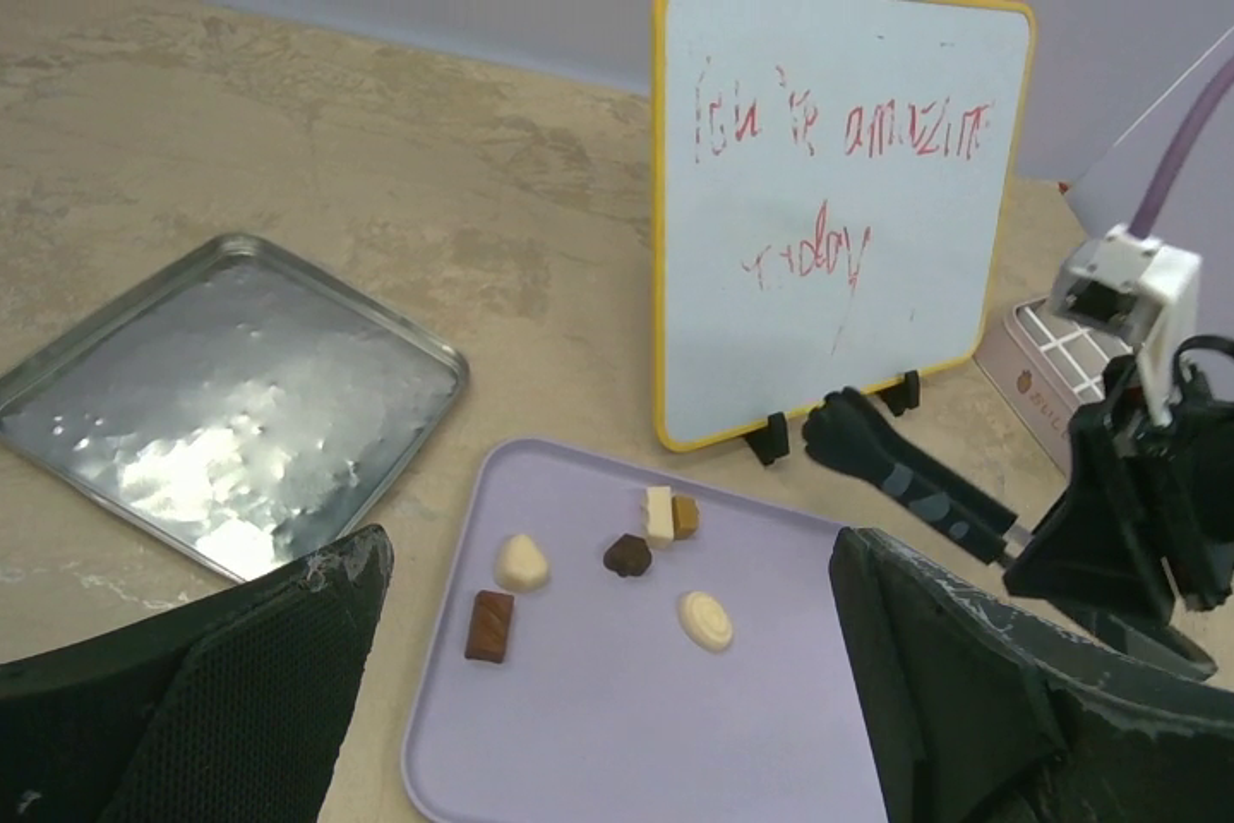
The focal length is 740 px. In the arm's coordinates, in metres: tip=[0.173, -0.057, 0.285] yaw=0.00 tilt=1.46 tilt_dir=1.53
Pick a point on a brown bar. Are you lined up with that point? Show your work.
Brown bar: pixel (491, 624)
Spot straight below the gripper: (463, 775)
Gap right in the picture ≈ 0.002 m
Gap up in the picture ≈ 0.071 m
Picture right, in the arm's axes = (cos(yaw), sin(yaw)) = (cos(0.00), sin(0.00)) = (1.000, 0.000)
Picture up, in the arm's axes = (-sin(yaw), cos(yaw)) = (0.000, 1.000)
Move = gap right × picture right + gap up × picture up = 0.002 × (1.000, 0.000) + 0.071 × (0.000, 1.000) = (0.002, 0.071) m
Target = tip + move = (0.173, -0.057) + (0.002, 0.071) = (0.175, 0.014) m
Distance to move = √(0.002² + 0.071²) = 0.071 m
Lined up (within 0.02 m)? 0.071 ≥ 0.02, so no
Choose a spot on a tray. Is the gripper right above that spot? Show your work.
Tray: pixel (233, 407)
Spot straight below the gripper: (463, 775)
Gap right in the picture ≈ -0.158 m
Gap up in the picture ≈ 0.179 m
Picture right, in the arm's axes = (cos(yaw), sin(yaw)) = (cos(0.00), sin(0.00)) = (1.000, 0.000)
Picture up, in the arm's axes = (-sin(yaw), cos(yaw)) = (0.000, 1.000)
Move = gap right × picture right + gap up × picture up = -0.158 × (1.000, 0.000) + 0.179 × (0.000, 1.000) = (-0.158, 0.179) m
Target = tip + move = (0.173, -0.057) + (-0.158, 0.179) = (0.015, 0.122) m
Distance to move = √((-0.158)² + 0.179²) = 0.239 m
Lined up (within 0.02 m)? 0.239 ≥ 0.02, so no
